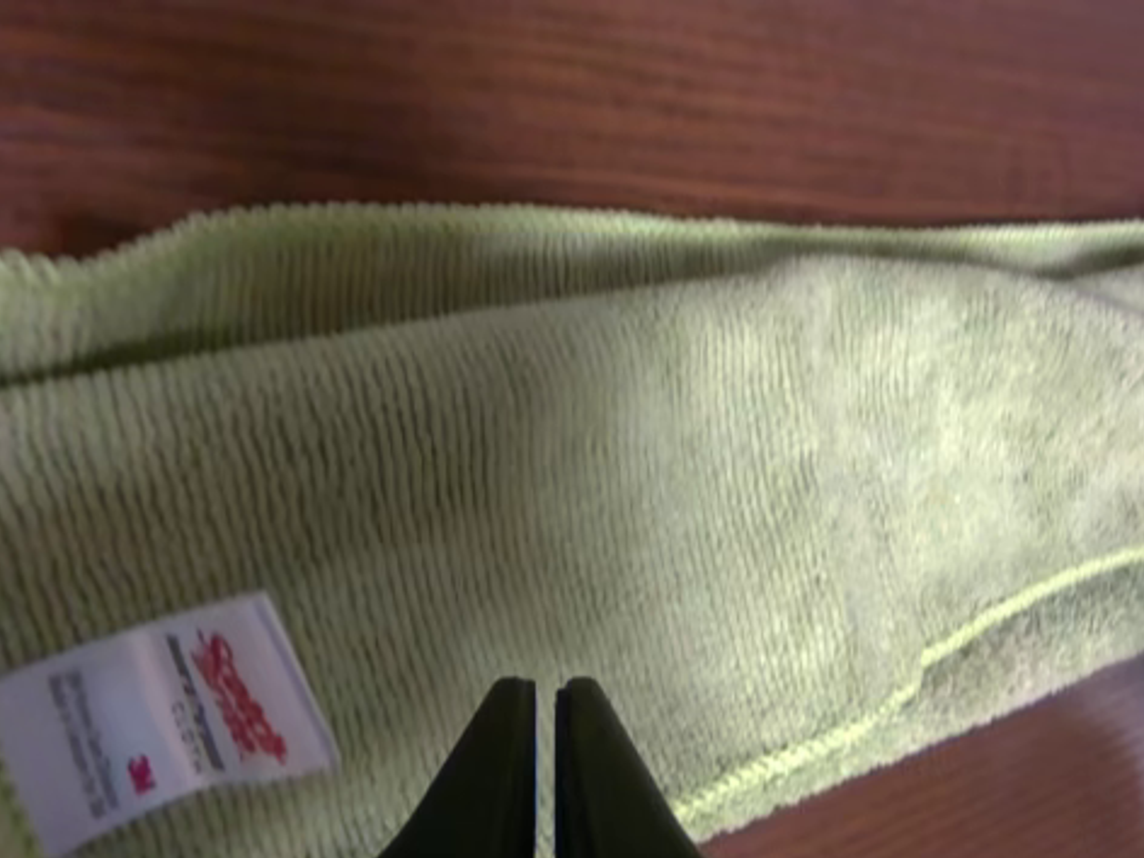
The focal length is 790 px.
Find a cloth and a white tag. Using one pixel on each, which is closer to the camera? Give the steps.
Cloth: at (820, 481), depth ≈ 14.1 cm
White tag: at (170, 711), depth ≈ 9.2 cm
Comparison: 9.2 < 14.1
Answer: white tag
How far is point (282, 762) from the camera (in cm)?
9.3
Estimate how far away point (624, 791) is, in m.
0.065
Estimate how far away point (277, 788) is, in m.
0.099
